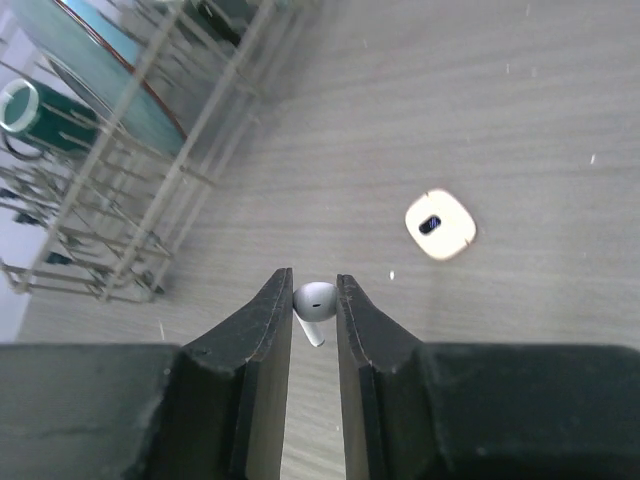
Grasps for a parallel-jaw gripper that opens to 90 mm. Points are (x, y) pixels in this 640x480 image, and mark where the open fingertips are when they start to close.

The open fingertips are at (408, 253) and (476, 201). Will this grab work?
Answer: Yes

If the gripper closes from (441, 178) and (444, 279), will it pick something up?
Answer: Yes

